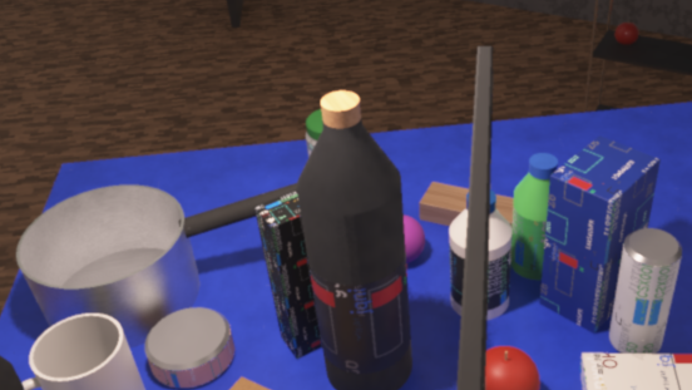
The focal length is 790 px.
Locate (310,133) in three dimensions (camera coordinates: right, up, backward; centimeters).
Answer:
(-4.0, 7.0, -91.0)

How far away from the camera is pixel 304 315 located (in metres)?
0.792

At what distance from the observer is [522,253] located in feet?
2.837

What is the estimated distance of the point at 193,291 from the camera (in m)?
0.898

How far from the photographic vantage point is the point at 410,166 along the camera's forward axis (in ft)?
3.530

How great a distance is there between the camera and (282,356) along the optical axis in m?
0.826

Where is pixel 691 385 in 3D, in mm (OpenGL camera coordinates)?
(323, -179, -710)

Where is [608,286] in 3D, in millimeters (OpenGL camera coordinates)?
(267, -93, -780)

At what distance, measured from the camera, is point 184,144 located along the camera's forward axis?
2750mm

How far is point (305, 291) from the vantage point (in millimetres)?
776

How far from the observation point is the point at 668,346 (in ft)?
2.561

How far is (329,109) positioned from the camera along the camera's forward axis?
60.8cm
